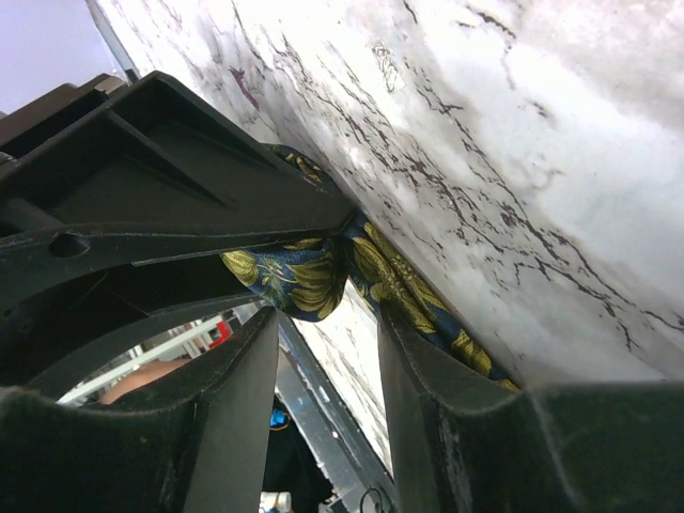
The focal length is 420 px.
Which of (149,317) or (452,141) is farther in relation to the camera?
(149,317)

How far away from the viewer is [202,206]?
127mm

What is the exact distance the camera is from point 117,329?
0.482 feet

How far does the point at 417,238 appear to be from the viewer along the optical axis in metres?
0.12

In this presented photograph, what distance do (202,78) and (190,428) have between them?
0.23m

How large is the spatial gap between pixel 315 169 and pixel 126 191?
0.06 meters

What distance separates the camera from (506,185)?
0.262ft

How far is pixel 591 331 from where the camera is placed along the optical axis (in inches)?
3.07

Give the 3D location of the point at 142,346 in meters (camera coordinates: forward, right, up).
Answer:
(2.190, -1.062, -0.463)

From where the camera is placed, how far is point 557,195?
0.07m

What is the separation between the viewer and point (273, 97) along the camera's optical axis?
0.529 feet

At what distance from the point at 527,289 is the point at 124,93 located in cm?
13.0

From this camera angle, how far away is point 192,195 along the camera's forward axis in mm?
129

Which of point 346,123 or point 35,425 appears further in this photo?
point 346,123

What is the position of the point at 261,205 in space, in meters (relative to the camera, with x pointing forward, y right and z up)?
(0.131, -0.026, 0.016)

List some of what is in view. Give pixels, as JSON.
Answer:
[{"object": "tie", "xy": [305, 276]}]

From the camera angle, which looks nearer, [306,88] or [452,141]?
[452,141]

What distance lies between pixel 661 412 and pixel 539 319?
59 mm
